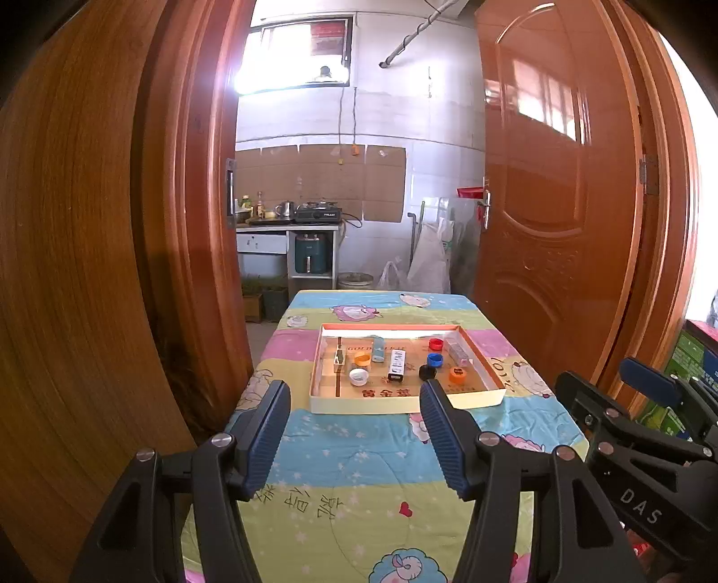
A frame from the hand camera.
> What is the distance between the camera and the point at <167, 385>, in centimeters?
23.1
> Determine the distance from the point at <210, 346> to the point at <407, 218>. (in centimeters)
216.4
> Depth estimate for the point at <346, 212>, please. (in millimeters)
2193
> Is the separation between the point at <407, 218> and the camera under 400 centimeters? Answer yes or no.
yes
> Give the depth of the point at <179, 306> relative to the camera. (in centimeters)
27.3
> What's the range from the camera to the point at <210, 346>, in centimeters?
32.3
